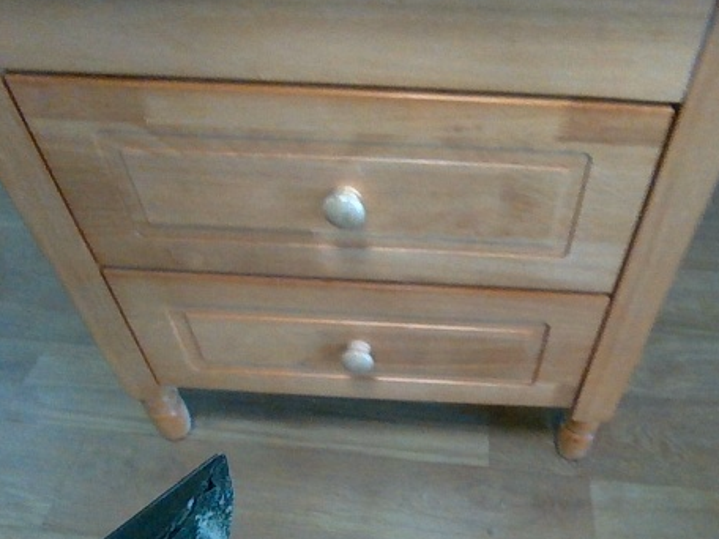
So how far away from us is the drawer at pixel (341, 207) in this picture in centimeters? Reply in plain English.
It's 37.8 cm away.
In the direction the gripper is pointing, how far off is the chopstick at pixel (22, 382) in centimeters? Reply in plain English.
I don't see any chopstick in this image.
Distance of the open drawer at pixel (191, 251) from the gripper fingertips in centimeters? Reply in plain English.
I can't see the open drawer here.
